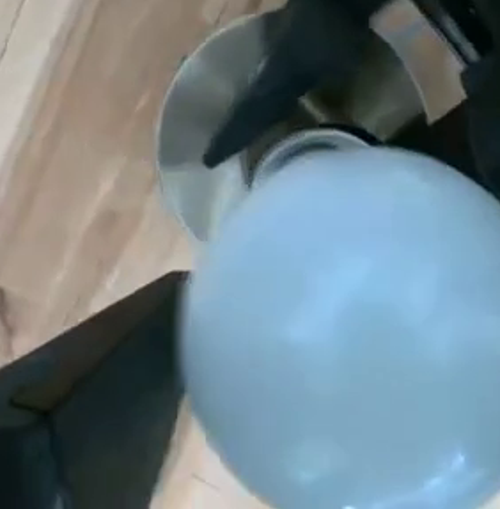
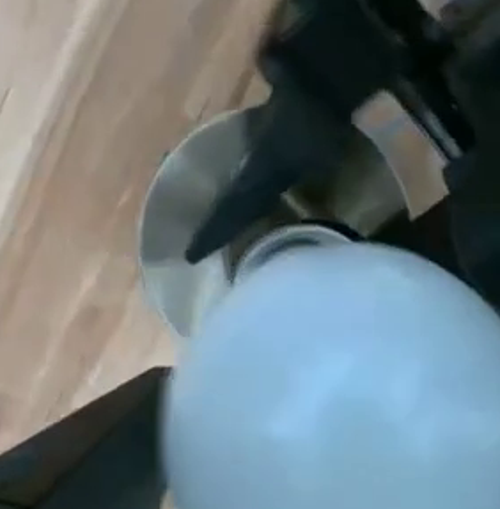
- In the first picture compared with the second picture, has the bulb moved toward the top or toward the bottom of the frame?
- Toward the top.
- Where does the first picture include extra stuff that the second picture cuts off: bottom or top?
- Bottom.
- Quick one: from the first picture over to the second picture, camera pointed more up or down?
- Up.
